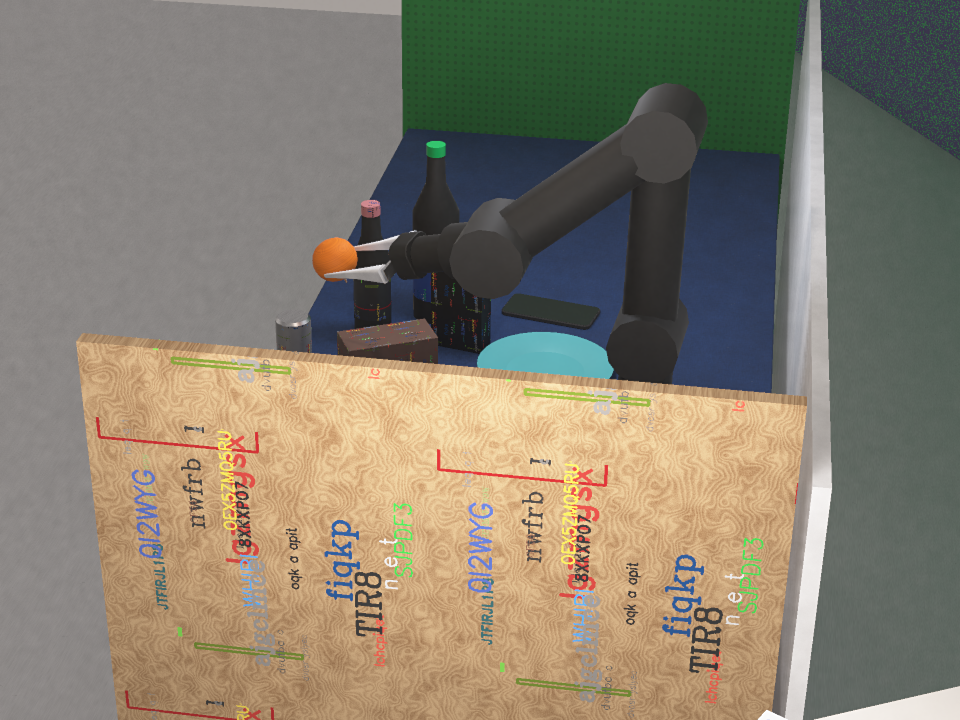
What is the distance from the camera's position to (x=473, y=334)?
2.824 metres

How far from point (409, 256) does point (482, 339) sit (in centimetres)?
41.0

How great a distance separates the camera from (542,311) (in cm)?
295.3

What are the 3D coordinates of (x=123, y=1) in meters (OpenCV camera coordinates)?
(-1.475, -1.484, 7.369)

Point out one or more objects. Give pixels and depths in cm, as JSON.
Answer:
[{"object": "bottle", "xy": [370, 293], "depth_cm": 282.3}, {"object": "plate", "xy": [547, 355], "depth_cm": 282.7}]

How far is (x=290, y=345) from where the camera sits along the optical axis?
8.687 feet

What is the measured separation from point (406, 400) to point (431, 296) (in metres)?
0.928

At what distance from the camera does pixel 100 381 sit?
195.6cm

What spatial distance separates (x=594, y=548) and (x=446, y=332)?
93.7cm

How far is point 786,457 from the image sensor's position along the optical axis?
6.114 ft

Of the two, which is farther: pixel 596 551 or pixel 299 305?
pixel 299 305

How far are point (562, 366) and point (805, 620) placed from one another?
912mm

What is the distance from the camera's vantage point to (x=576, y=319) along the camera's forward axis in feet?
9.608

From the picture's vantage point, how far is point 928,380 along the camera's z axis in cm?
462.2

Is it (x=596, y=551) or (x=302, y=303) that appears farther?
(x=302, y=303)

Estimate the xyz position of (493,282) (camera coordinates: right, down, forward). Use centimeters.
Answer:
(1.8, -10.2, 234.7)

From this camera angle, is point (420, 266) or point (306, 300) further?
point (306, 300)

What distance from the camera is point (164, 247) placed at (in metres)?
5.279
